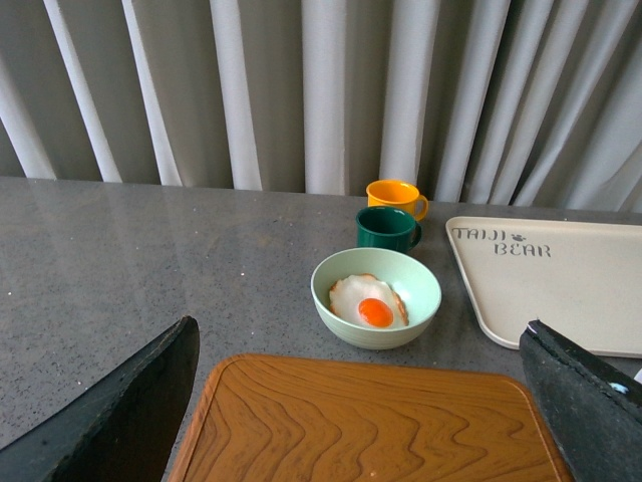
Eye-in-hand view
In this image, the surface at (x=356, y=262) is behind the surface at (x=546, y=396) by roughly 37.8 cm.
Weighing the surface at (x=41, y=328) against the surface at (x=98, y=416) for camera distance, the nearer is the surface at (x=98, y=416).
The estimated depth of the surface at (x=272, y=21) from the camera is 58.2 cm.
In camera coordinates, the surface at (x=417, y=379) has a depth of 36.6 cm.
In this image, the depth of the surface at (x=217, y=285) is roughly 49.5 cm.
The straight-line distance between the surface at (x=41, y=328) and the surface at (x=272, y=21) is 50.2 cm.
